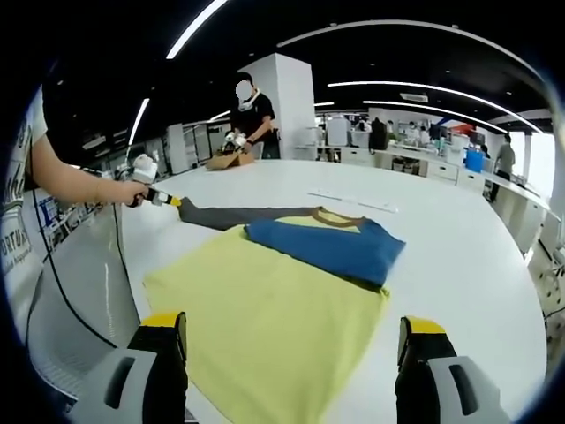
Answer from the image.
Input: What's the 3D distance the grey sleeve at <238, 215> to the spot at pixel <425, 139>?
Output: ~220.5 inches
Input: What's the 3D distance the spot at pixel <357, 268> to the spot at pixel <336, 205>?
Output: ~10.8 inches
Input: What's the 3D distance the spot at pixel <366, 113> to the spot at pixel <299, 366>?
Output: ~258.6 inches
Input: What's the 3D distance the spot at pixel <166, 214> to the spot at pixel <219, 280>?
Output: ~19.0 inches
Input: Next: depth of the spot at pixel <425, 139> minus depth of the spot at pixel <166, 214>.
Output: ~123.7 inches
